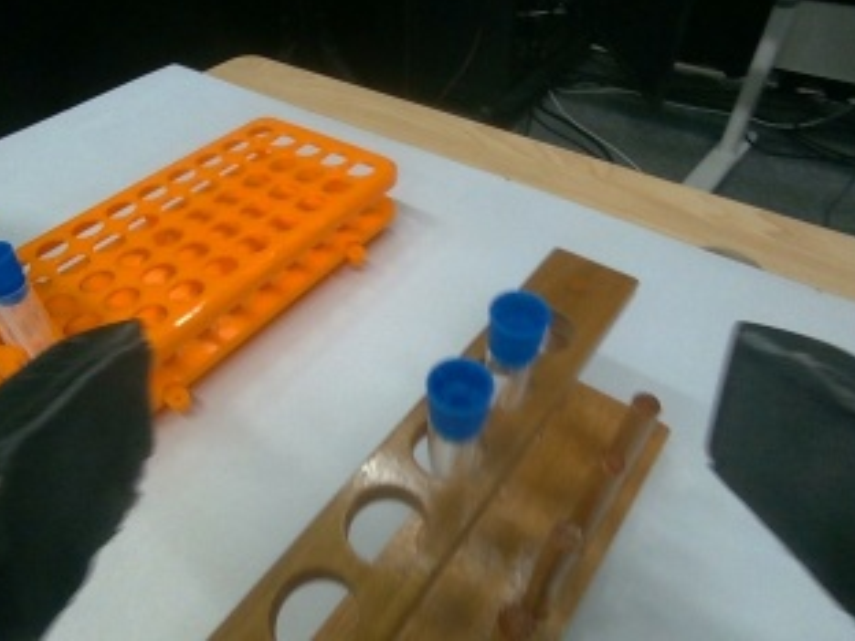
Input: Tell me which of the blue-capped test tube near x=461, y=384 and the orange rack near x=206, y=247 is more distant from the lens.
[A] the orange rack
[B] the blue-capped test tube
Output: A
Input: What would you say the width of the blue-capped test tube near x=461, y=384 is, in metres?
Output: 0.013 m
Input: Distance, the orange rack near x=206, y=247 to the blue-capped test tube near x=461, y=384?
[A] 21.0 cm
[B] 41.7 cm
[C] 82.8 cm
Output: A
